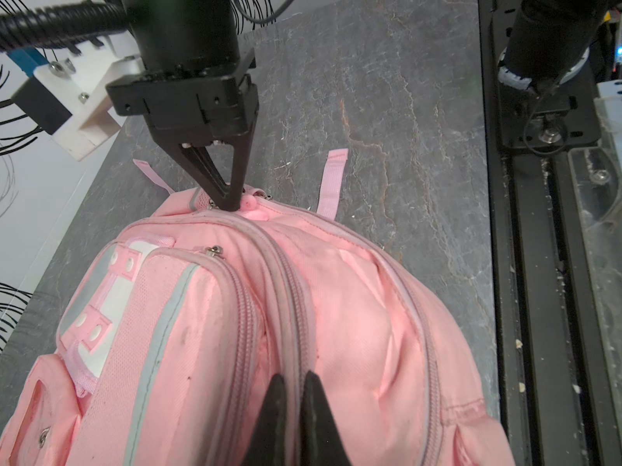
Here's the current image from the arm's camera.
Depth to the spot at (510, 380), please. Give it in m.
Looks like 0.206 metres.

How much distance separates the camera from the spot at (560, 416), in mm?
Close to 191 millimetres.

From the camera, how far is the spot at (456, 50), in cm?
I'd say 35.0 centimetres.

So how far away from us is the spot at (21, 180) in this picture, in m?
About 0.470 metres from the camera.

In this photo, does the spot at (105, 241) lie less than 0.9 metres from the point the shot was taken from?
Yes.

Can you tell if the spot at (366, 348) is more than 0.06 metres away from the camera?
Yes.

